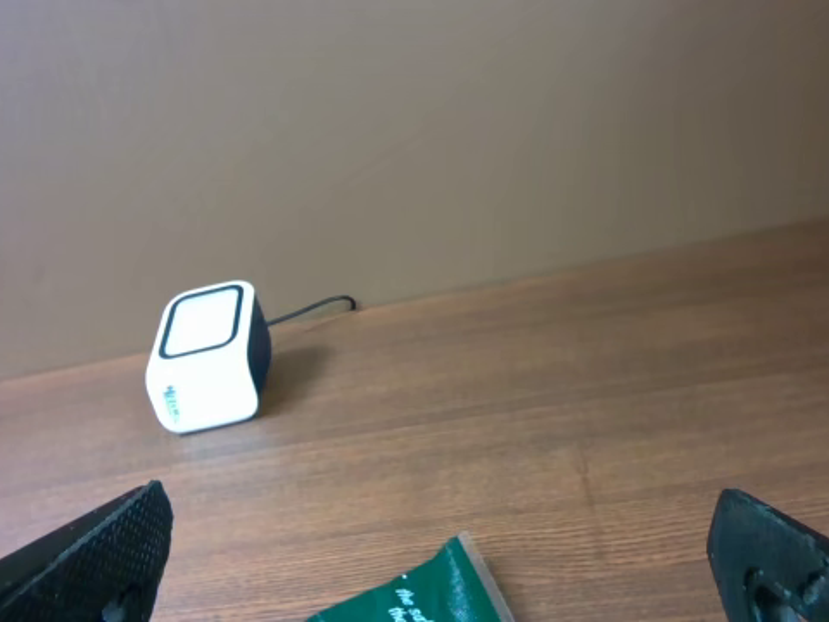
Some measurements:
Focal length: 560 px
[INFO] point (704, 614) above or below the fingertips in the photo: below
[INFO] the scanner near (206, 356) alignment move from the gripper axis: 7.7 in left, 6.2 in down
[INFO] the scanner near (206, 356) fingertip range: 16.4 in
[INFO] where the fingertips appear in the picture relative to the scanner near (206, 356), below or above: below
